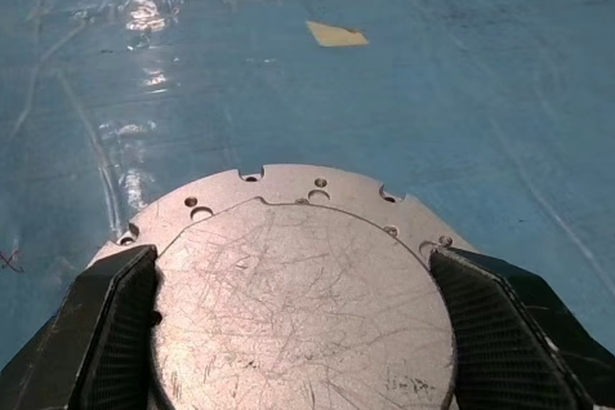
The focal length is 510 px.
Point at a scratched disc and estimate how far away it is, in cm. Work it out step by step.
Location: (303, 348)
Edge pixels: (152, 341), (455, 361)
Apparent span = sqrt((455 - 152)^2 + (361 - 341)^2) = 304 px
Actual span: about 5.0 cm
Distance = focal length * actual span / apparent span = 510 * 5.0 / 304 = 8.4 cm
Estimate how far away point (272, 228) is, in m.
0.104
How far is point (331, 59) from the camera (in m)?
0.243
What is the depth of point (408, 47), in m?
0.253
